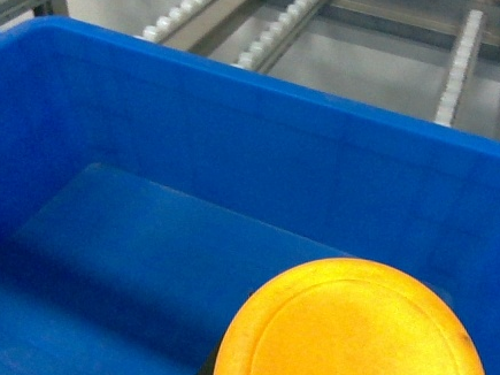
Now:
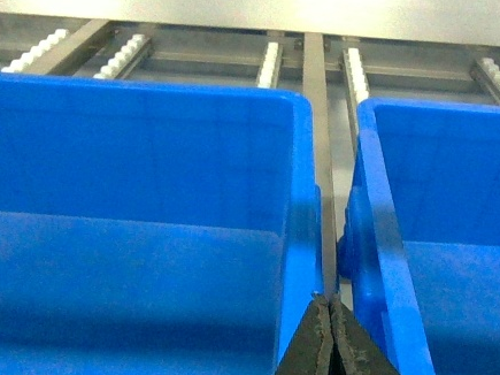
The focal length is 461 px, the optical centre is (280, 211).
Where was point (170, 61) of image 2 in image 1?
[352, 12]
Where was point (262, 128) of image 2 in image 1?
[483, 188]
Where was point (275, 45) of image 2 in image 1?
[479, 15]
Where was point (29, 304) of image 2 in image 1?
[174, 305]
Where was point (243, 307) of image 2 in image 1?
out of view
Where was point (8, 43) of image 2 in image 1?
out of view
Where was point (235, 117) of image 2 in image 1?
[452, 169]
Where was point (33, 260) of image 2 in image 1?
[185, 253]
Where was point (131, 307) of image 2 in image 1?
hidden
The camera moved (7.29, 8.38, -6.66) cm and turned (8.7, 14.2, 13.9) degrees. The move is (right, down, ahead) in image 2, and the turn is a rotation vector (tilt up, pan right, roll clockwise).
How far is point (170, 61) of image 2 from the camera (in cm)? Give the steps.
In image 1: (352, 12)
Lens distortion: small
Without the rotation = (352, 12) rotated by (-8.7, -14.2, -13.9) degrees = (198, 92)
Disparity in y = 92 - 61 = 31 px
Pixels from centre = 92 - 211 = -119 px
Depth = (focal length · move down - pixels from centre · move ahead) / disparity = (461 · 8.38 - (-119) · (-6.66)) / 31 = (3863.18 - 792.54) / 31 = 3070.64 / 31 = 99.1 cm
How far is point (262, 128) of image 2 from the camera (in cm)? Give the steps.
In image 1: (483, 188)
Lens distortion: small
Without the rotation = (483, 188) rotated by (-8.7, -14.2, -13.9) degrees = (356, 226)
Disparity in y = 226 - 128 = 98 px
Pixels from centre = 226 - 211 = 15 px
Depth = (focal length · move down - pixels from centre · move ahead) / disparity = (461 · 8.38 - 15 · (-6.66)) / 98 = (3863.18 - (-99.9)) / 98 = 3963.08 / 98 = 40.4 cm
